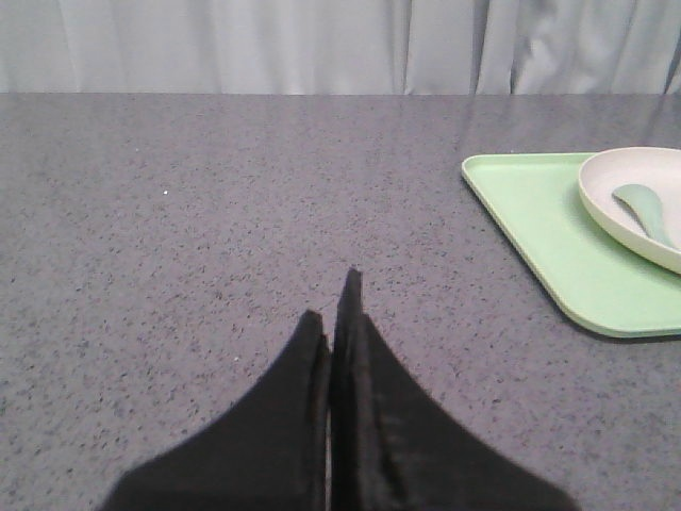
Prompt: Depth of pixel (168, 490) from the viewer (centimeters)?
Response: 5.3

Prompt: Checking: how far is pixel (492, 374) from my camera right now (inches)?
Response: 12.5

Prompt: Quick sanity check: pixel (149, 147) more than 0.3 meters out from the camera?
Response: Yes

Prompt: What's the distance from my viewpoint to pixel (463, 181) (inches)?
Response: 20.9

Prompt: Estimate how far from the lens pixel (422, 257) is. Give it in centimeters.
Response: 41.6

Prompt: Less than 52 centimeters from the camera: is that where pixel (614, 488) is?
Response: Yes

